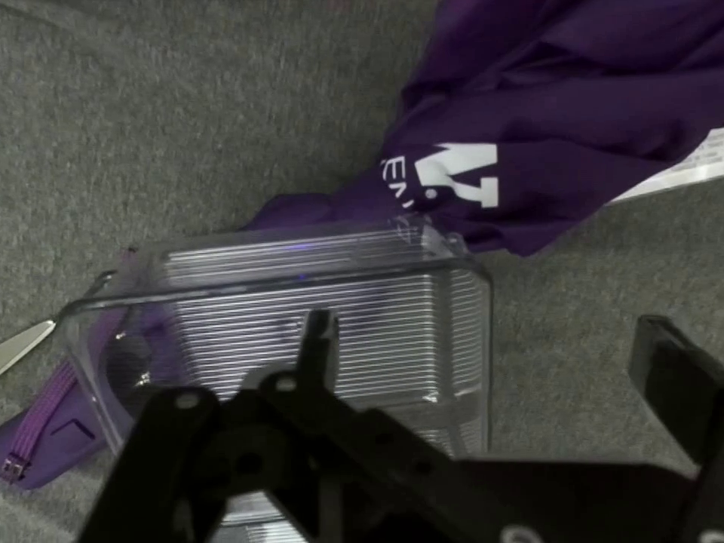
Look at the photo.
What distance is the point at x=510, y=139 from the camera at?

about 187 mm

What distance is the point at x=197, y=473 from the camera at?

about 95 mm

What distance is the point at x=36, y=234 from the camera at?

about 271 mm

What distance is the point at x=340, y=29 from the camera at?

about 238 mm

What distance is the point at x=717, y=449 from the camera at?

about 87 mm

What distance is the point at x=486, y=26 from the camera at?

about 187 mm

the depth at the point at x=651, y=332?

about 147 mm

